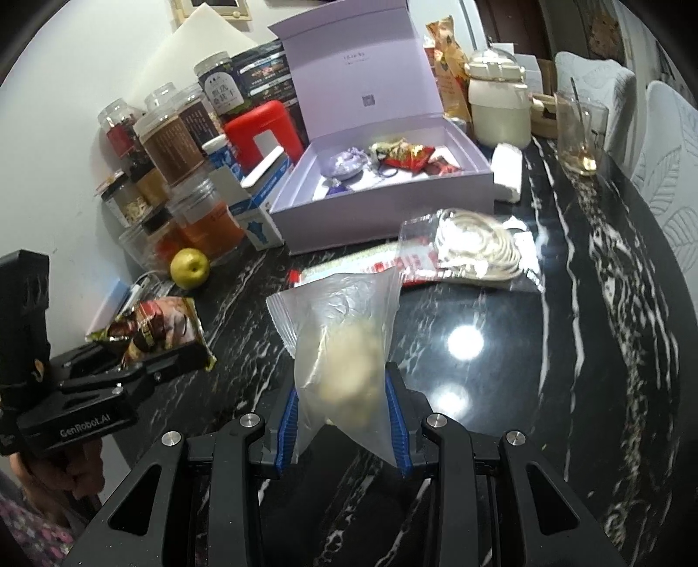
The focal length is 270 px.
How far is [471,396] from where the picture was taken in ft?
0.477

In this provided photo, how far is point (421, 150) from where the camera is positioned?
1.010ft

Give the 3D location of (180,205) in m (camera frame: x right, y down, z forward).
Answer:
(-0.195, -0.111, 0.267)

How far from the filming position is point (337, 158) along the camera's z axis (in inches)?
13.97

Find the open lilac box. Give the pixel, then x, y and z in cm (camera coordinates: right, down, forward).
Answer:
(384, 205), at (3.8, -8.4, 23.4)

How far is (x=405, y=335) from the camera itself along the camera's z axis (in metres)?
0.189

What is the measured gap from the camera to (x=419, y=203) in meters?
0.226

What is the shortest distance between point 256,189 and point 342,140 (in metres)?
0.197

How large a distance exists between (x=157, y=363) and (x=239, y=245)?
0.236 m

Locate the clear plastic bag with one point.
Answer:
(345, 349)

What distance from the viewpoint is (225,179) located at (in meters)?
0.245

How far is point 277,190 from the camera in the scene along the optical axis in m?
0.303

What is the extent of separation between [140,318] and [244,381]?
0.103 metres

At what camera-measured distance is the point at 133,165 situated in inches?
11.80

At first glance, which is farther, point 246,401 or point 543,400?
point 246,401

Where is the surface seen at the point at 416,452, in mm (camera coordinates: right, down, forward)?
(21, 44, 65)

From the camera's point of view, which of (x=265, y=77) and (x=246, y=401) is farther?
(x=265, y=77)

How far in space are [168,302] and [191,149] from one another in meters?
0.219

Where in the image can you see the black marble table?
[545,371]

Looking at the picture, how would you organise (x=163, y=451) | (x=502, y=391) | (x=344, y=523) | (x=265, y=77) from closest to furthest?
1. (x=163, y=451)
2. (x=344, y=523)
3. (x=502, y=391)
4. (x=265, y=77)
